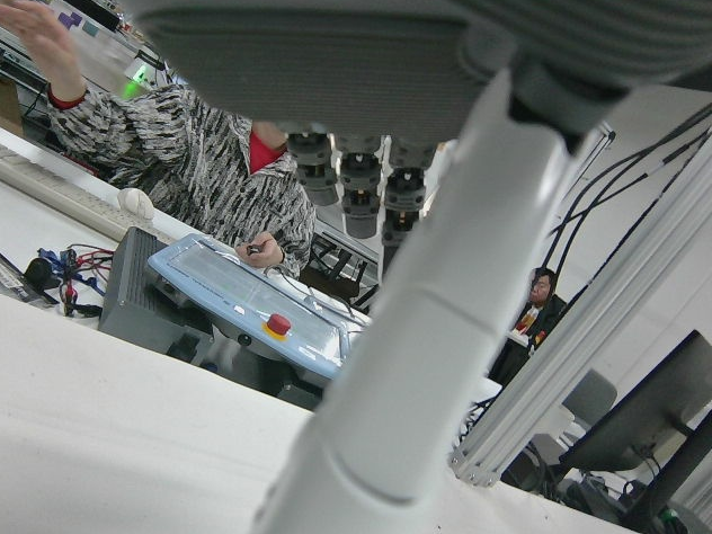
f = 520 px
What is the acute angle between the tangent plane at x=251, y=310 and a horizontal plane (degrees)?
2

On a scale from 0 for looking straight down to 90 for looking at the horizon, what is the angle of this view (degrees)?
80

